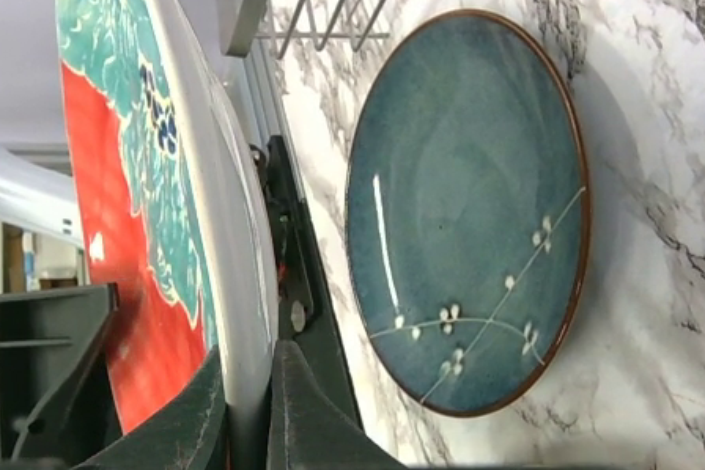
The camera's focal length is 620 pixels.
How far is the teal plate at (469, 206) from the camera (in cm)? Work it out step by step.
Actual size ≈ 20.1 cm
Edge pixels: (468, 10), (468, 415)
Apparent size = 415 - 10 = 405 px
Depth = focal length · actual size / apparent size = 620 · 20.1 / 405 = 30.8 cm
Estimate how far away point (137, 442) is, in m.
0.09
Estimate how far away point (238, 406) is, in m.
0.10
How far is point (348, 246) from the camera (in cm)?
43.3
